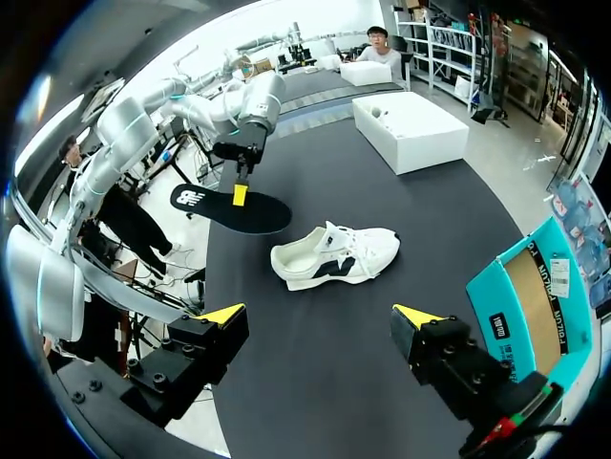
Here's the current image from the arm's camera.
Relative to the camera, pixel [231, 284] sits at a depth of 0.52 metres.
Relative to the camera, pixel [369, 99] sits at a depth of 0.69 metres.
Relative to the camera, pixel [245, 130] sits at a depth of 0.37 metres.
Relative to the camera, pixel [453, 283] sits at a depth of 0.39 metres.
Relative to the camera, pixel [347, 80] sits at a depth of 1.29 metres.
Relative to the camera, pixel [305, 82] sits at a depth of 1.49 metres.
